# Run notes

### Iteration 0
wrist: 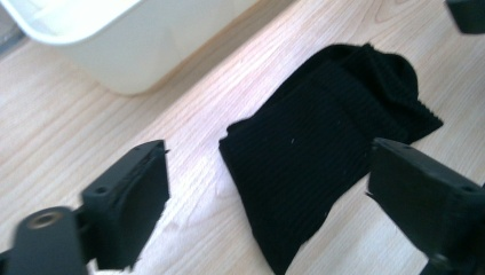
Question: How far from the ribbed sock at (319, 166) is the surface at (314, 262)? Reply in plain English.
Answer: The distance separating the surface at (314, 262) and the ribbed sock at (319, 166) is roughly 6.2 cm.

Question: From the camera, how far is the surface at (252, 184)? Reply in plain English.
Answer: The surface at (252, 184) sits 15.9 cm from the camera.


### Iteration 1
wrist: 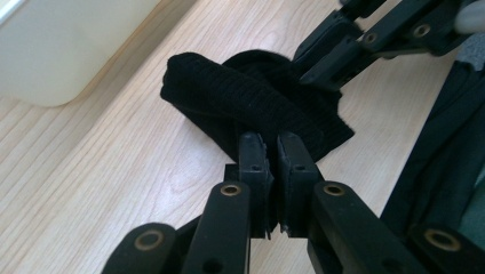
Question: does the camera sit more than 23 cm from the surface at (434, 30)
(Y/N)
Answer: N.


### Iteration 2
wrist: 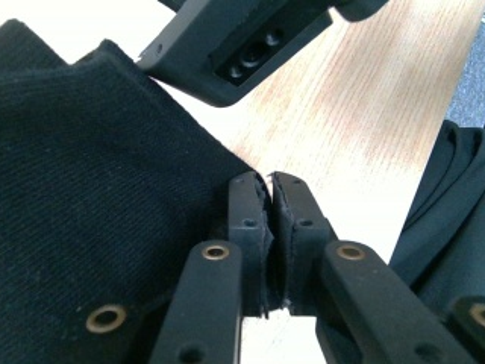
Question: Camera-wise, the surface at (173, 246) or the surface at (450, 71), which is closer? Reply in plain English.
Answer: Of the surface at (450, 71) and the surface at (173, 246), the one nearer the lens is the surface at (173, 246).

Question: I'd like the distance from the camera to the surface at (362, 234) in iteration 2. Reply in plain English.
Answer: Relative to the camera, the surface at (362, 234) in iteration 2 sits at a depth of 13.0 cm.


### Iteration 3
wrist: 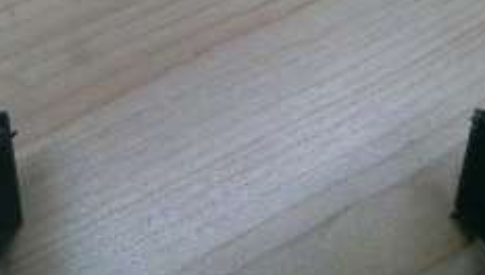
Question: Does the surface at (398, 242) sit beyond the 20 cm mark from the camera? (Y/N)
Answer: N.

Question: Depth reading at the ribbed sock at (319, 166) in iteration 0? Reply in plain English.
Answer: The ribbed sock at (319, 166) in iteration 0 is at a depth of 16.0 cm.

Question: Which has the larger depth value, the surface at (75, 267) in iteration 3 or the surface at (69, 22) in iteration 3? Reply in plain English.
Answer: Depth comparison of the surface at (75, 267) in iteration 3 and the surface at (69, 22) in iteration 3: the farther is the surface at (69, 22) in iteration 3.

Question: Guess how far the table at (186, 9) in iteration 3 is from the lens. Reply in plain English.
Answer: From where the picture was taken, the table at (186, 9) in iteration 3 is about 11.7 cm away.

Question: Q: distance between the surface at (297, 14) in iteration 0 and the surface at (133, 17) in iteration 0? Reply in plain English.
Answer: The direct distance between the surface at (297, 14) in iteration 0 and the surface at (133, 17) in iteration 0 works out to 14.2 cm.

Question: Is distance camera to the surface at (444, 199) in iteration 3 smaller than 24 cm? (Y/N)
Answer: Y.

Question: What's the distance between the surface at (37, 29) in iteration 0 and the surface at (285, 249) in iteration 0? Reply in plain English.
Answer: Between the surface at (37, 29) in iteration 0 and the surface at (285, 249) in iteration 0, the distance is 18.1 cm.

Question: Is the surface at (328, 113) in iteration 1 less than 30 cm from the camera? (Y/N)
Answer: Y.

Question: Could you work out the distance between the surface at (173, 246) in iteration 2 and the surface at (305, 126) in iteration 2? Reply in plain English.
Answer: The Euclidean distance from the surface at (173, 246) in iteration 2 to the surface at (305, 126) in iteration 2 measures 7.6 cm.

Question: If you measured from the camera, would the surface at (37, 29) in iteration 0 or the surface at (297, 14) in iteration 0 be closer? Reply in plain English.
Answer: Of the surface at (37, 29) in iteration 0 and the surface at (297, 14) in iteration 0, the shallower in depth is the surface at (37, 29) in iteration 0.

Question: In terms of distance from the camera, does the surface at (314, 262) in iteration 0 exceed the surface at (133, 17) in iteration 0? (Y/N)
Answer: Y.

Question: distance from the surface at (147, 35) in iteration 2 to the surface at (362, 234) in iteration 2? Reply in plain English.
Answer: Between the surface at (147, 35) in iteration 2 and the surface at (362, 234) in iteration 2, the distance is 11.5 cm.

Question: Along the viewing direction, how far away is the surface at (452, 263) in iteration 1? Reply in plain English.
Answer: From where the picture was taken, the surface at (452, 263) in iteration 1 is about 4.7 cm away.

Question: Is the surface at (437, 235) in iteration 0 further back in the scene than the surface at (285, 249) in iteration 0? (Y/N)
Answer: N.

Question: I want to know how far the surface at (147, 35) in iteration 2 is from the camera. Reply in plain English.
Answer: From where the picture was taken, the surface at (147, 35) in iteration 2 is about 12.9 cm away.

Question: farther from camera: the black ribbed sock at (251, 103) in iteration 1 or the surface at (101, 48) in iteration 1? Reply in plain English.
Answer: Of the black ribbed sock at (251, 103) in iteration 1 and the surface at (101, 48) in iteration 1, the more distant from the viewpoint is the surface at (101, 48) in iteration 1.

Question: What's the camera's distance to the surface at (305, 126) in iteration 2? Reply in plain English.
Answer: From the lens, the surface at (305, 126) in iteration 2 is about 13.4 cm away.

